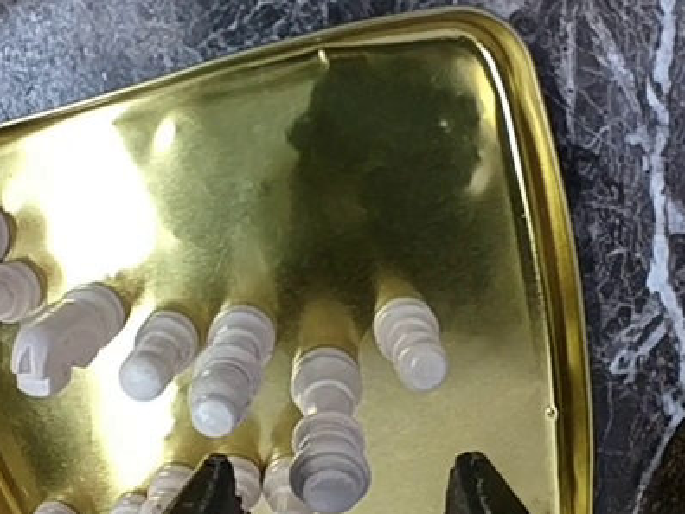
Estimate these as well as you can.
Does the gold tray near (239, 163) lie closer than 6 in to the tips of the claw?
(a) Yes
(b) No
a
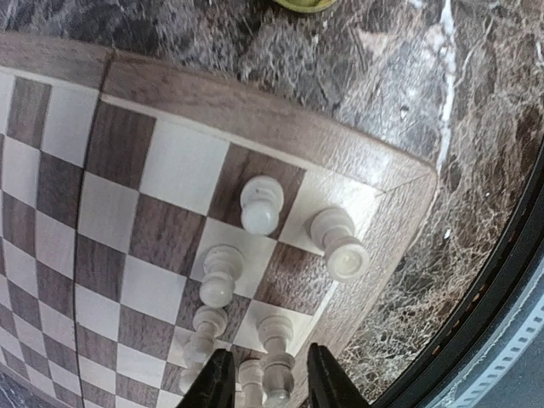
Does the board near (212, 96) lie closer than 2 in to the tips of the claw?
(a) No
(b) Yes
a
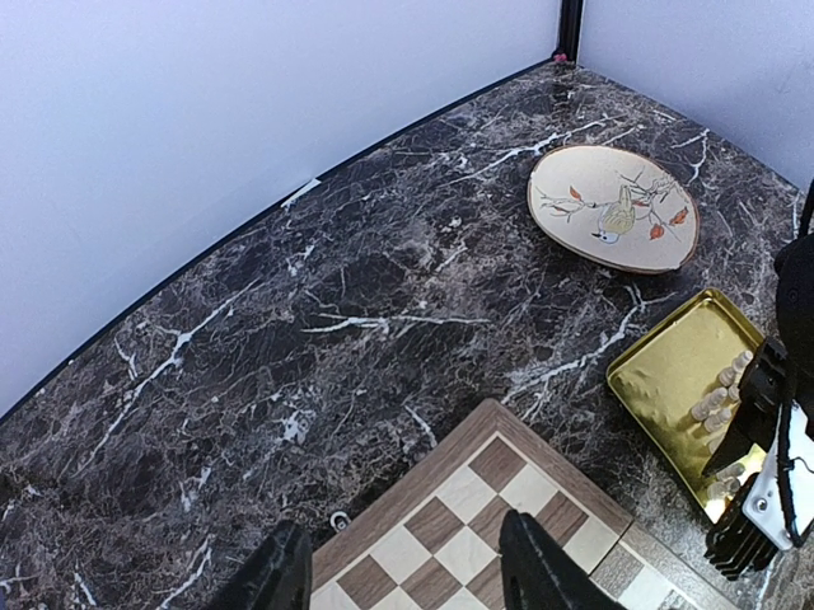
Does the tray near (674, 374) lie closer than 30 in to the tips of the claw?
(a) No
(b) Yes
b
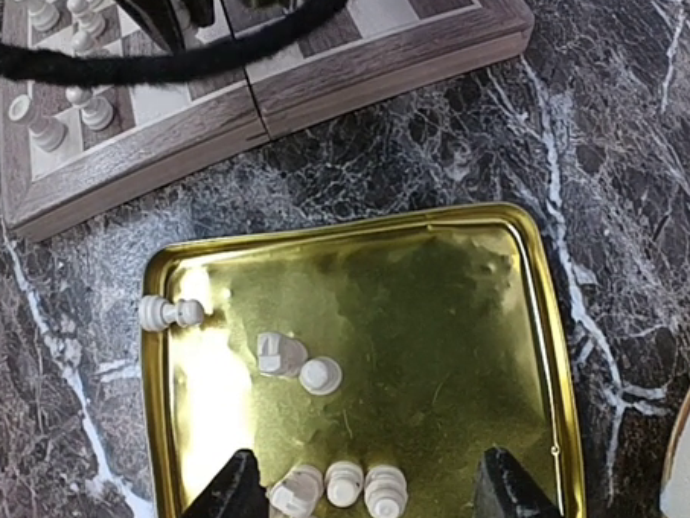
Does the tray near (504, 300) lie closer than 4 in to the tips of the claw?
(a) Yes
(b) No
b
